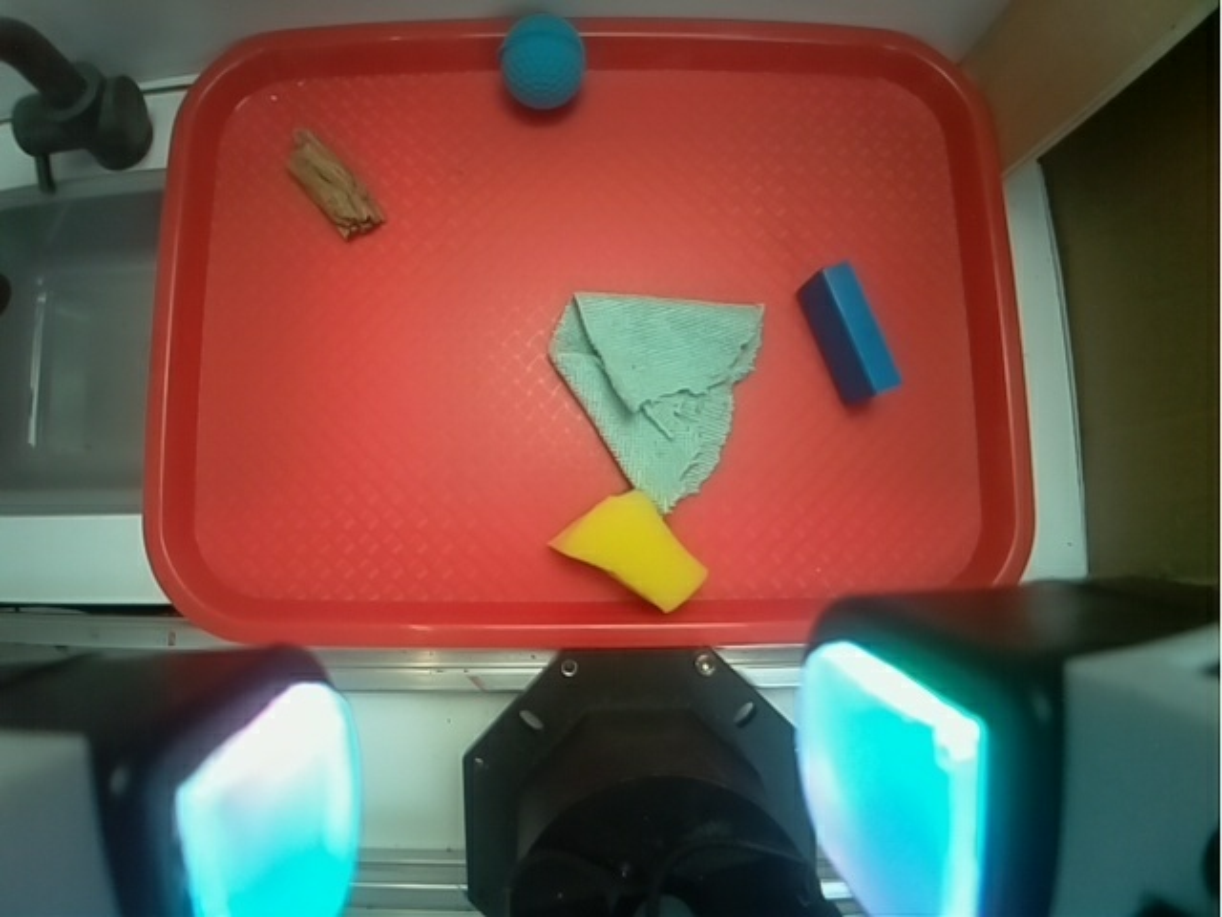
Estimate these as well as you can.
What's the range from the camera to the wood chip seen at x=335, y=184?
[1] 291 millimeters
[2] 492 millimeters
[1] 291 millimeters

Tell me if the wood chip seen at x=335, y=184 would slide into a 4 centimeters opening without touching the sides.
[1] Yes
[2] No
[1] Yes

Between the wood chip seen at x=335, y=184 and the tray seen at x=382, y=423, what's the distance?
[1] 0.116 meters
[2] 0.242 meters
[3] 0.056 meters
[1] 0.116 meters

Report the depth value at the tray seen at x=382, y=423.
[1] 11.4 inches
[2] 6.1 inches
[1] 11.4 inches

